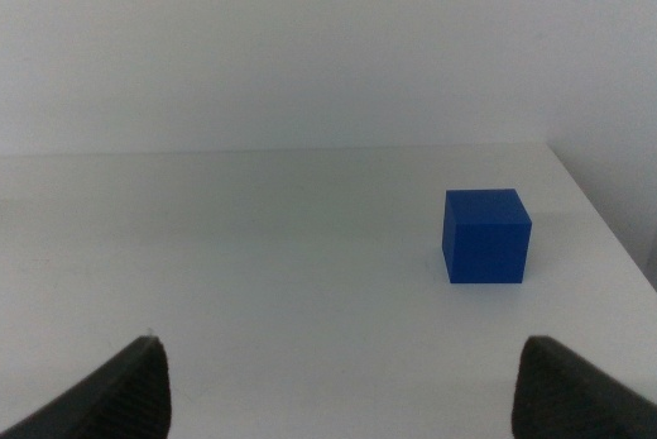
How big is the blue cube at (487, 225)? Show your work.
Actual size ≈ 6.8 cm
Endpoints: (487, 190), (487, 282)
Apparent size = 282 − 190 = 92 px
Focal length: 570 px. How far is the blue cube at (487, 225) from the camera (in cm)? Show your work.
Distance from the camera = focal length × actual size / apparent size = 570 × 6.8 / 92 = 42.1 cm
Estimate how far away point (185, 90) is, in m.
0.62
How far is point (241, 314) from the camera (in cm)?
40.3
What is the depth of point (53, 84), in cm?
62.4
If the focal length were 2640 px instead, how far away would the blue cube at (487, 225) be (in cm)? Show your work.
Distance from the camera = focal length × actual size / apparent size = 2640 × 6.8 / 92 = 195.1 cm
